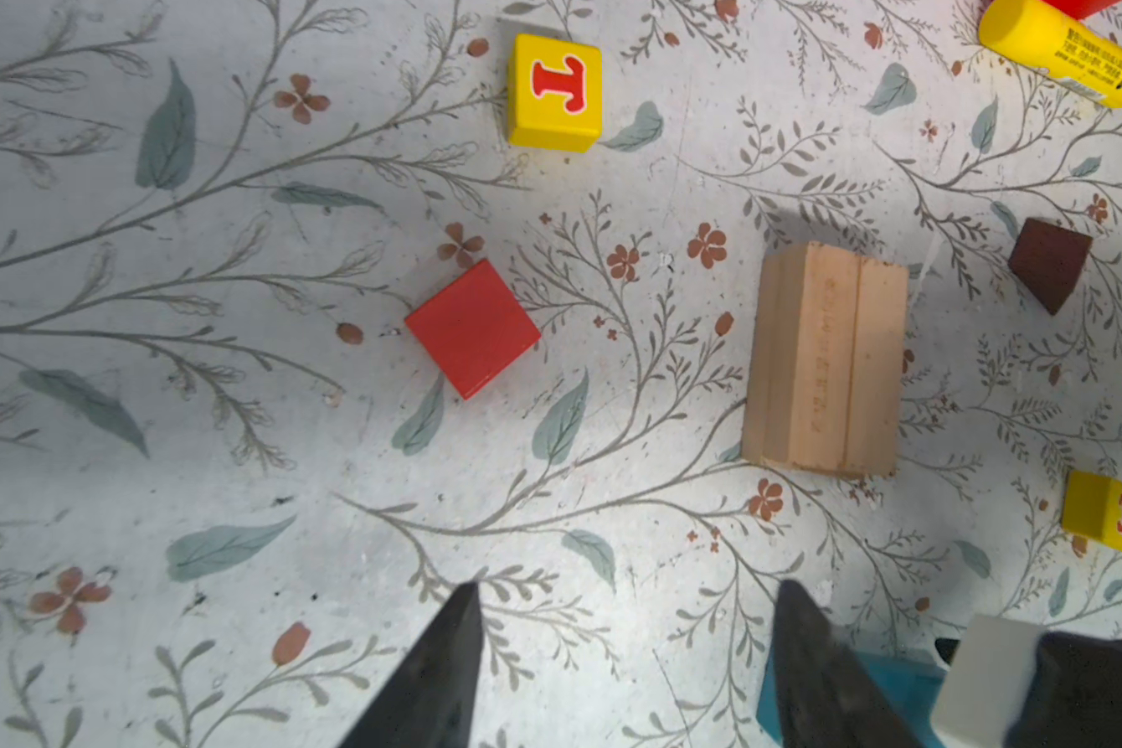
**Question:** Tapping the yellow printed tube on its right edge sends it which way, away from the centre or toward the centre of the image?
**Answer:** toward the centre

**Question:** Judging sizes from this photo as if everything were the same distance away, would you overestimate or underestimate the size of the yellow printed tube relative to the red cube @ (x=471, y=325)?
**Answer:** underestimate

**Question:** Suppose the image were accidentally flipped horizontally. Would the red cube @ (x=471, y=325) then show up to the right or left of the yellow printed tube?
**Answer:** right

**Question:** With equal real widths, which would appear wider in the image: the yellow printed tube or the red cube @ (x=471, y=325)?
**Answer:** the red cube

